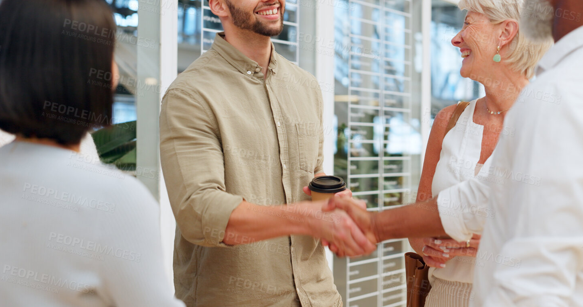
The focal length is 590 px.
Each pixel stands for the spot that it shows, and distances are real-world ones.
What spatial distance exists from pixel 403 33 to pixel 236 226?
2588 mm

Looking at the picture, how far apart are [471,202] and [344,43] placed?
206 cm

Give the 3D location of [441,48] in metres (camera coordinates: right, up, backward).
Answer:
(1.05, 0.74, -4.12)

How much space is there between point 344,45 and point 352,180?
779 millimetres

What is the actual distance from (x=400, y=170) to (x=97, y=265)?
302cm

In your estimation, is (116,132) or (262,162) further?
(116,132)

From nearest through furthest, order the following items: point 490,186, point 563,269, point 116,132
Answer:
point 563,269 < point 490,186 < point 116,132

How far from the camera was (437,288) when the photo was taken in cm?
187

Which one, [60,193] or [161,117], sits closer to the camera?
[60,193]

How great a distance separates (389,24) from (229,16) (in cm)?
200

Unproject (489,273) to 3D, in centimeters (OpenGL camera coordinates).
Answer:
(36, -22, -108)

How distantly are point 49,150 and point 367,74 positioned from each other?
8.88 feet

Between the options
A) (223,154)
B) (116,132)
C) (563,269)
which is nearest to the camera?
(563,269)

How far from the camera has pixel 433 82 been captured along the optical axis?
4093mm

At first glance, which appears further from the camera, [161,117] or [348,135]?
[348,135]

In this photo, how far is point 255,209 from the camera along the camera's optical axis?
1610 millimetres

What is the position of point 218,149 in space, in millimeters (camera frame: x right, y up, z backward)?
(-208, 11, -1695)

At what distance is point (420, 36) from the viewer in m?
3.92

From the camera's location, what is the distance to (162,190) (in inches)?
97.7

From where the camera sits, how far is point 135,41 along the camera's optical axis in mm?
2424

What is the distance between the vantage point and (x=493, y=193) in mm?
1132

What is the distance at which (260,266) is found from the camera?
5.85 feet

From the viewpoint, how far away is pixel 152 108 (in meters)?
2.47
